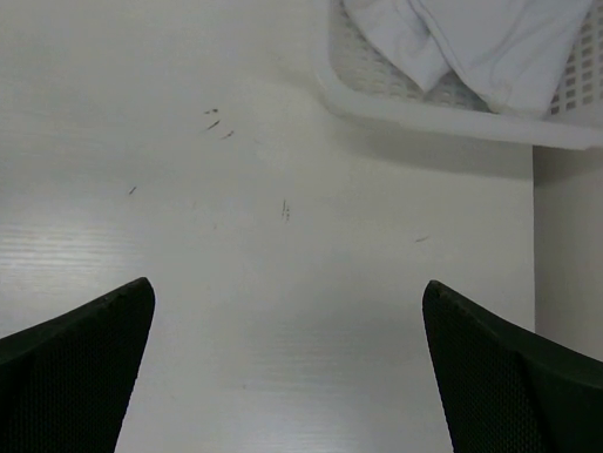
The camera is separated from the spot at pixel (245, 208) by 36 cm.
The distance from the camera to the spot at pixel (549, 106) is 40 cm.
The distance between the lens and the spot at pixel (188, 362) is 34 cm.
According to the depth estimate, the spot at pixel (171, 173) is 35 cm from the camera.
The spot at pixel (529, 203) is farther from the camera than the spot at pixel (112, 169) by 8 cm.
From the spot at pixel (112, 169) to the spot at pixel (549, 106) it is 37 cm.
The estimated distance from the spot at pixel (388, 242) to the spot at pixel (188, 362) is 19 cm.
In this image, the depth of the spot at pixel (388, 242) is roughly 39 cm.
